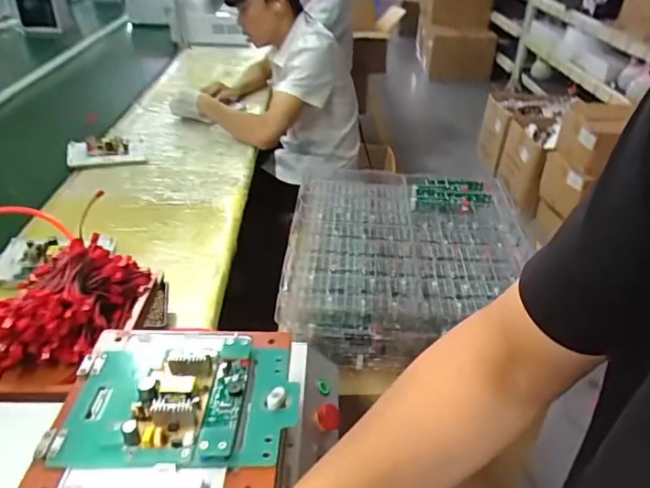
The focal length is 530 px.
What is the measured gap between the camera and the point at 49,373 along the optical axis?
58.9cm

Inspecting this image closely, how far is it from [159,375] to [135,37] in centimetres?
182.4

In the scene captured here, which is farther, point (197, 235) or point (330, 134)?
point (330, 134)

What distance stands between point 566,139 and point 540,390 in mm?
2278

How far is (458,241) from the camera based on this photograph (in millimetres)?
839

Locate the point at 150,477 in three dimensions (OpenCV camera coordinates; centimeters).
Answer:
(-14.0, 18.9, 43.8)

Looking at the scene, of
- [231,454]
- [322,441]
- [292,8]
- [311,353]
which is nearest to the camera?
[231,454]

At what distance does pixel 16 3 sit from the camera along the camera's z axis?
2.27 meters

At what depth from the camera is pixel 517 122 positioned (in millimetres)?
2725

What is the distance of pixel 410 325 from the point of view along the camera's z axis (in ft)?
2.33

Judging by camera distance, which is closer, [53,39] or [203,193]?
[203,193]

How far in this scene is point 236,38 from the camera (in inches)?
83.36

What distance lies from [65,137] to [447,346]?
124.2 centimetres

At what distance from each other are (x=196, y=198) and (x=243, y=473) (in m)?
0.87

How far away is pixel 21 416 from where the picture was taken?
1.775 ft

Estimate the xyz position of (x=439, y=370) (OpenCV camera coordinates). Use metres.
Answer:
(0.077, 0.084, 0.347)

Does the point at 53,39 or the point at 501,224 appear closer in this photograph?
the point at 501,224

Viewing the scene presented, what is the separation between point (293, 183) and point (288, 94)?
13.99 inches

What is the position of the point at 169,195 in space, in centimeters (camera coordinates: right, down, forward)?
(-35.2, -11.0, 123.1)

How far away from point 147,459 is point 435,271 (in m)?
0.47

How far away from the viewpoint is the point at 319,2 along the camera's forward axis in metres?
2.12

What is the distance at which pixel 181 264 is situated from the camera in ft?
3.48

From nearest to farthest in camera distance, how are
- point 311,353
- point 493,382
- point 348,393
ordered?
1. point 493,382
2. point 311,353
3. point 348,393
